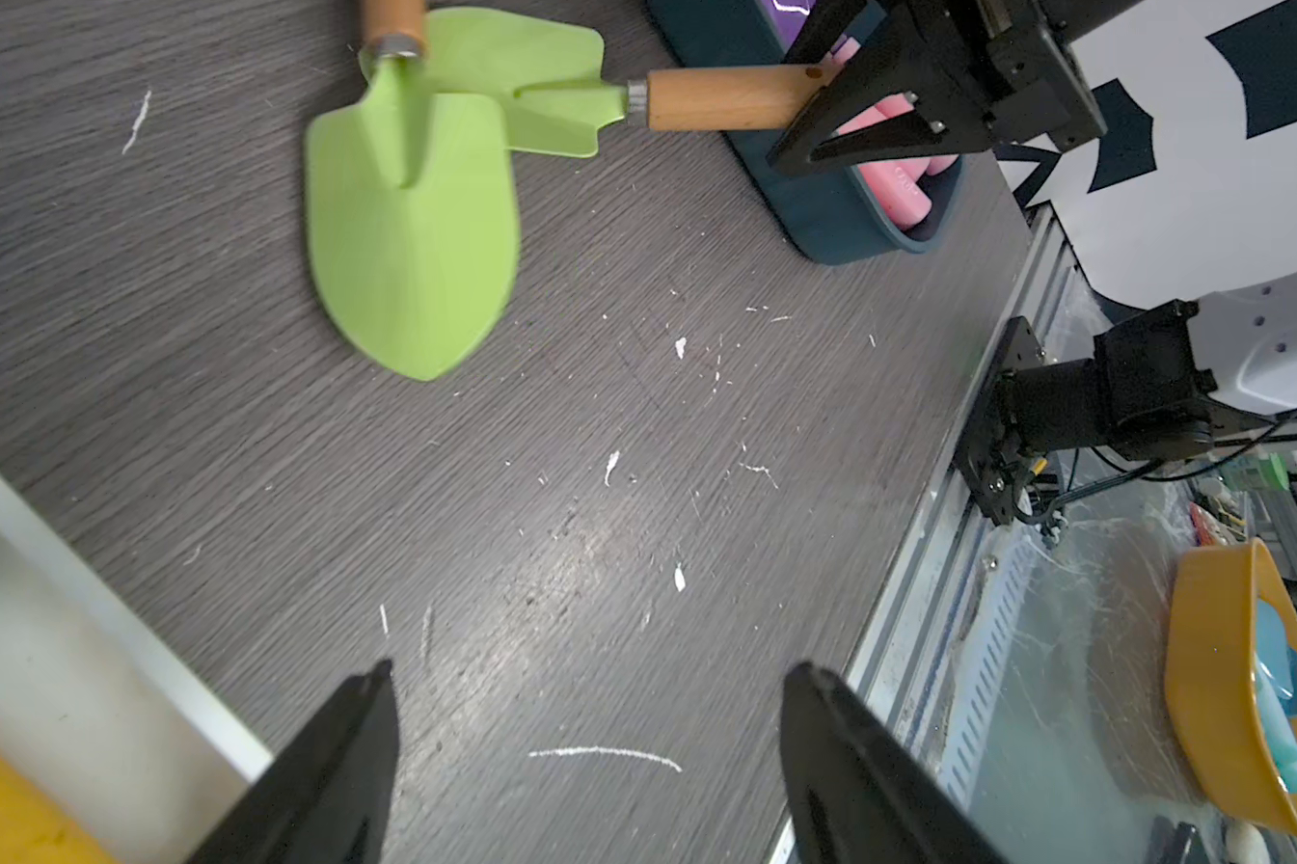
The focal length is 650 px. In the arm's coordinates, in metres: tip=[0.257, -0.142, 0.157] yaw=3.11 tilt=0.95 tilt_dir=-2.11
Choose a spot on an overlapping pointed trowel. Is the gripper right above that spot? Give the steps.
Overlapping pointed trowel: at (411, 230)
Going straight down, the gripper lands at: (328, 637)
Error right in the picture ~ 0.005 m
Error up in the picture ~ 0.121 m
Picture right, in the arm's axes = (cos(yaw), sin(yaw)) = (cos(3.11), sin(3.11)) = (-1.000, 0.032)
Picture up, in the arm's axes = (-sin(yaw), cos(yaw)) = (-0.032, -1.000)
Move = error right * picture right + error up * picture up = 0.005 * (-1.000, 0.032) + 0.121 * (-0.032, -1.000) = (-0.009, -0.121) m
New position = tip + move = (0.257, -0.142) + (-0.009, -0.121) = (0.248, -0.263) m
Distance to move = sqrt((-0.009)**2 + (-0.121)**2) = 0.121 m
Lined up (within 0.02 m)? 0.121 >= 0.02, so no
